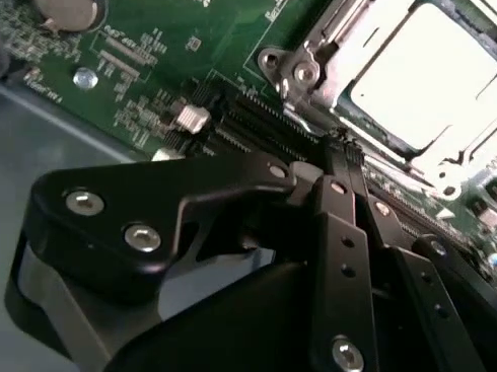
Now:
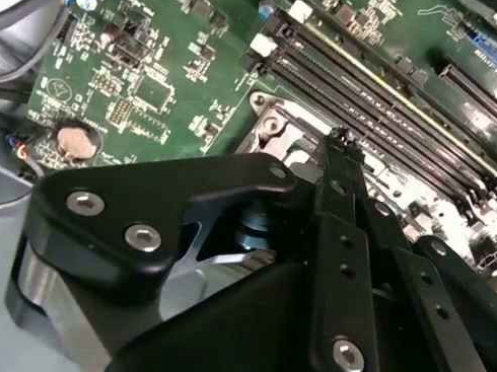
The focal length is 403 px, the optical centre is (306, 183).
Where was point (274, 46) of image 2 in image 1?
out of view
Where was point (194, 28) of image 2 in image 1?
out of view
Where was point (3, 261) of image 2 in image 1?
out of view
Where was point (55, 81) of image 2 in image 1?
out of view
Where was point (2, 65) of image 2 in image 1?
out of view
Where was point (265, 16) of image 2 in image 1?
out of view
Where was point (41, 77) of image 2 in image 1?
out of view
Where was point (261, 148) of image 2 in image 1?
[369, 3]
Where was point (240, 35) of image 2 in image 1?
out of view
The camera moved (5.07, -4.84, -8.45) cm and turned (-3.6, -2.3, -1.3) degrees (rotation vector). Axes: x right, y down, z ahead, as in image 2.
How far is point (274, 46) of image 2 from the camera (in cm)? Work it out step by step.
In image 1: out of view, so can't triangulate
Depth by eye: about 17.0 cm
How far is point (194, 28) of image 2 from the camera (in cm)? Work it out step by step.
In image 1: out of view, so can't triangulate
Depth by eye: about 18.4 cm
